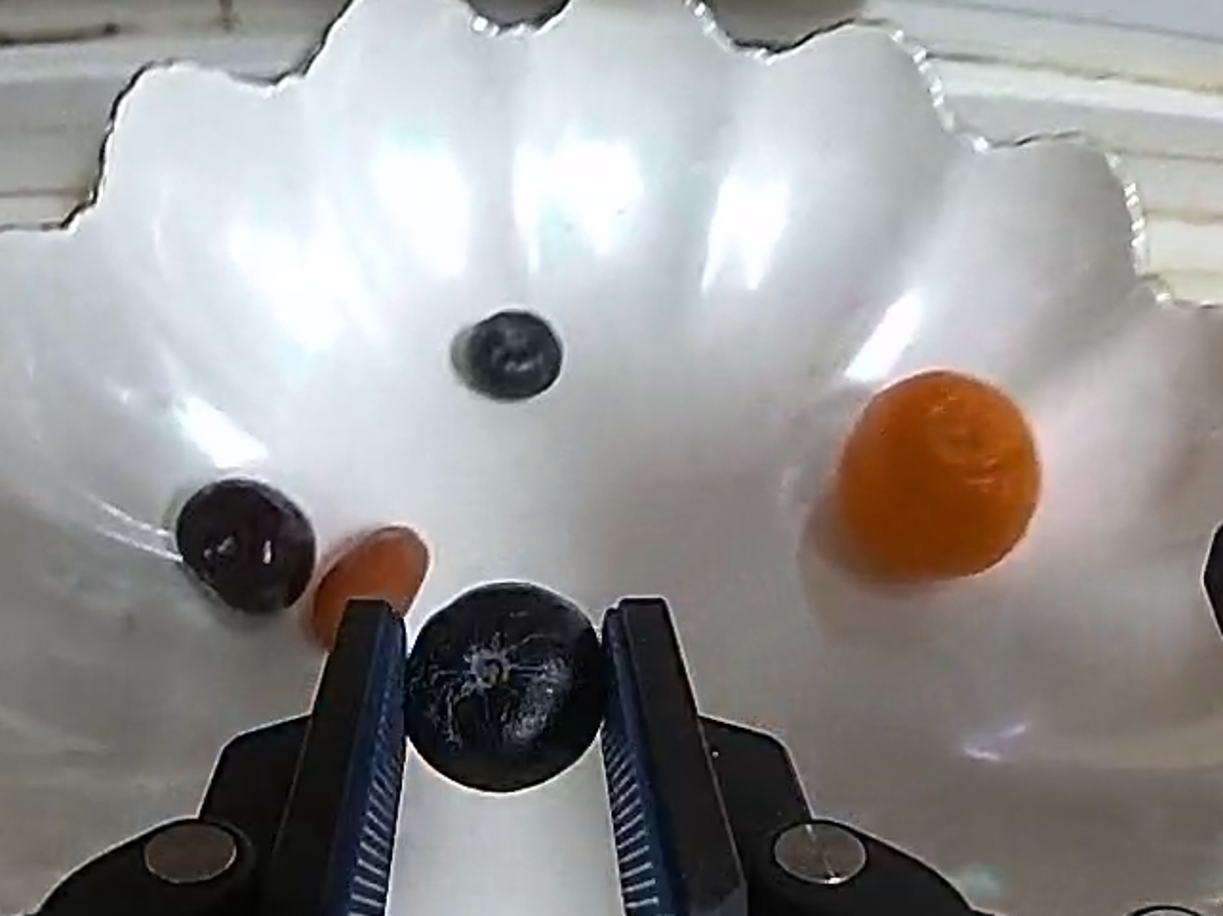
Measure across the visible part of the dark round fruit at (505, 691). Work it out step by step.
Real size ≈ 2.3 cm
Opposite edges: (505, 583), (505, 793)
Apparent size = 793 - 583 = 210 px
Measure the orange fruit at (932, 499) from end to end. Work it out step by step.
Real size ≈ 4.6 cm
Opposite edges: (905, 581), (972, 378)
Apparent size = √((972 - 905)² + (581 - 378)²) = 214 px
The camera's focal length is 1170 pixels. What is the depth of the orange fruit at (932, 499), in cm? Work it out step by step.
Depth = focal length · real size / apparent size = 1170 · 4.6 / 214 = 25.1 cm
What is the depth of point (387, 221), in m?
0.28
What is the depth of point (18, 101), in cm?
29.9
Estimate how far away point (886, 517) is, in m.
0.24
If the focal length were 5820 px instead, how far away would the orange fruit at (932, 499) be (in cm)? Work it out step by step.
Depth = focal length · real size / apparent size = 5820 · 4.6 / 214 = 125.1 cm
